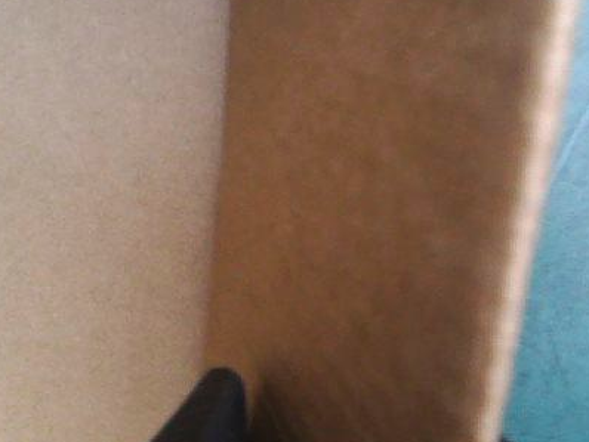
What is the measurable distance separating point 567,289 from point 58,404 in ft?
0.404

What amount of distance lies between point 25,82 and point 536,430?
5.64 inches

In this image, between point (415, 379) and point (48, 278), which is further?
point (48, 278)

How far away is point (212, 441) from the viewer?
0.307 feet

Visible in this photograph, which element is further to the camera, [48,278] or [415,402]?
[48,278]

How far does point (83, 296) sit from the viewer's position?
0.563 feet

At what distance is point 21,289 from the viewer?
0.568ft

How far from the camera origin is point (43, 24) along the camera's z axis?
0.530 feet

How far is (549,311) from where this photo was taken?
169 millimetres

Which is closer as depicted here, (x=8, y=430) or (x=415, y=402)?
(x=415, y=402)

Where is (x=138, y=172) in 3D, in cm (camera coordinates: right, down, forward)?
(-3.5, -1.1, 16.5)

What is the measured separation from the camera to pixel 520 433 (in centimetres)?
17.5

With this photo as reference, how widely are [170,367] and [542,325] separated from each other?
0.289 feet

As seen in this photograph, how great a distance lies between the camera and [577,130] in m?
0.160

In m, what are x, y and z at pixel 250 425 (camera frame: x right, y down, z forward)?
(-0.008, 0.037, 0.131)

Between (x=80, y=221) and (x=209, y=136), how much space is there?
0.118ft

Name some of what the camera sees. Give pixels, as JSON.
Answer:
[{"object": "wall", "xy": [388, 204]}]

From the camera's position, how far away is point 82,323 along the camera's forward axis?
6.81 inches
